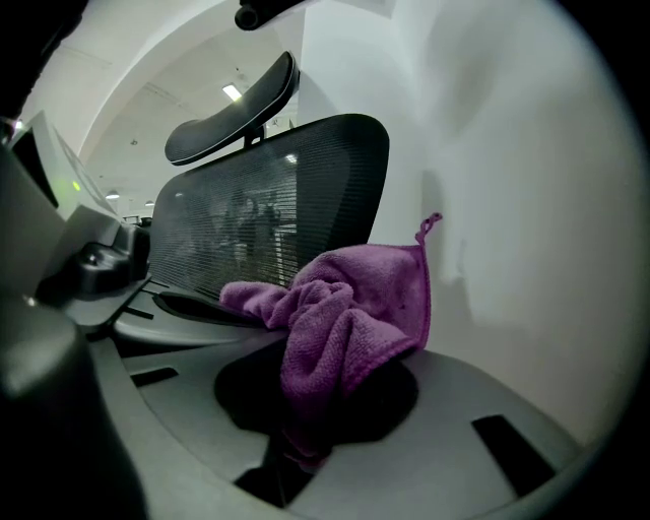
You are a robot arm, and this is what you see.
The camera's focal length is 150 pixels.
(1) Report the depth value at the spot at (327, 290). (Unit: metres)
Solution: 0.094
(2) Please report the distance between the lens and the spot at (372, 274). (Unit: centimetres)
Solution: 9.6
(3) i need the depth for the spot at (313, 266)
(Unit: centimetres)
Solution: 10.5
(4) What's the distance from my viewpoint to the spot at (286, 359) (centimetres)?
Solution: 7.0
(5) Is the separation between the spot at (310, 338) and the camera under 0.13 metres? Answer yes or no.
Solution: yes
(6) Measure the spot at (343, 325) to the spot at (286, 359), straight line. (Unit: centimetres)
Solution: 3.5
